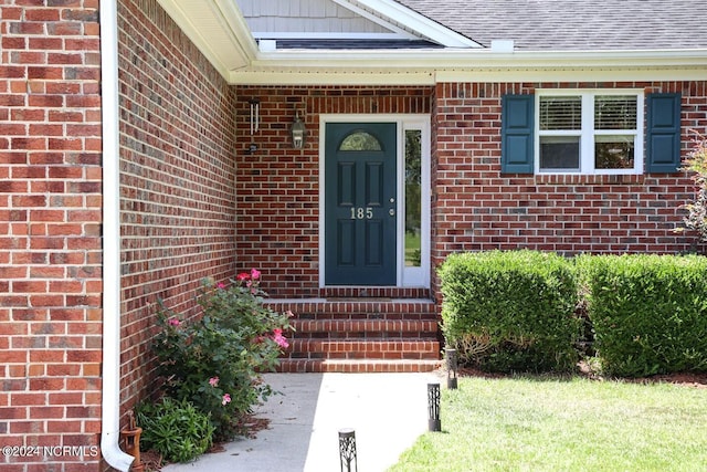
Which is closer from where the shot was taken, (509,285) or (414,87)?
(509,285)

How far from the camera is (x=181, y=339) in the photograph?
5719 millimetres

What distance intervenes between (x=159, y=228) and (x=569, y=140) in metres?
5.63

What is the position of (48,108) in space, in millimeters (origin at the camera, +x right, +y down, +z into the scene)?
(-1902, -791, 4668)

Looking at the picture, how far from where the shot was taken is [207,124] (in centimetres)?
820

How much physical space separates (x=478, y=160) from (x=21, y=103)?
5971mm

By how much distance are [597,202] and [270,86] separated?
4519 millimetres

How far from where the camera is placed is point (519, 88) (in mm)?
9336

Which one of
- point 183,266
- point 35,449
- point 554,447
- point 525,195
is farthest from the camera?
point 525,195

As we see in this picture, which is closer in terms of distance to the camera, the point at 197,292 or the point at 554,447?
the point at 554,447

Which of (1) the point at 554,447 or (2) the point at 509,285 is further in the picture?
(2) the point at 509,285

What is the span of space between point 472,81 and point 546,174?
1.48 m

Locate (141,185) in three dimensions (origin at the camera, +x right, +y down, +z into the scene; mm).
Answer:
(-1577, -379, 5586)

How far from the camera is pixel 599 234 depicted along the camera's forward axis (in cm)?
946

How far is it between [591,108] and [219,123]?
4.62 metres

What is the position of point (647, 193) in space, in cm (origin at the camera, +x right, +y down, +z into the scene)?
(369, -53, 941)

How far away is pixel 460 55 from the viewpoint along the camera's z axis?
9008mm

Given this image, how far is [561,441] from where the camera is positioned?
5.60 meters

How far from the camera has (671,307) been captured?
7.98m

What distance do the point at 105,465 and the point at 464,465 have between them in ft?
7.59

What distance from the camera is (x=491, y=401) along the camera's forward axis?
6957 millimetres

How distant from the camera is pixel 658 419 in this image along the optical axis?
6.34 metres

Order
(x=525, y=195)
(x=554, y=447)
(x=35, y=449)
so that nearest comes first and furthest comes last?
(x=35, y=449)
(x=554, y=447)
(x=525, y=195)
